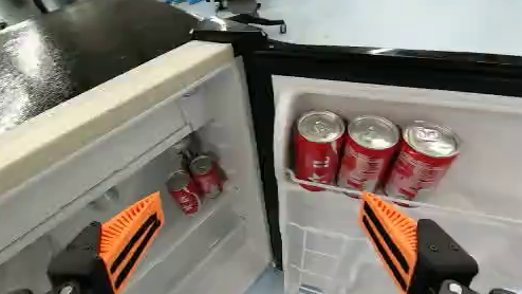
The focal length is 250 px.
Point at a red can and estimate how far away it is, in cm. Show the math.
Location: (319, 130)
Edge pixels: (310, 180), (323, 111)
Span in pixels = √((323 - 310)² + (180 - 111)²) = 70 px
True span ≈ 8.8 cm
Distance = focal length × true span / span in pixels = 250 × 8.8 / 70 = 31.4 cm
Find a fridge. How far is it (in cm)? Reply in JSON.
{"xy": [509, 199], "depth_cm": 29.5}
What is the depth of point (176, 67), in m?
0.268
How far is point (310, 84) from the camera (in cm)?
28.9
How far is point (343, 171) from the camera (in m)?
0.312
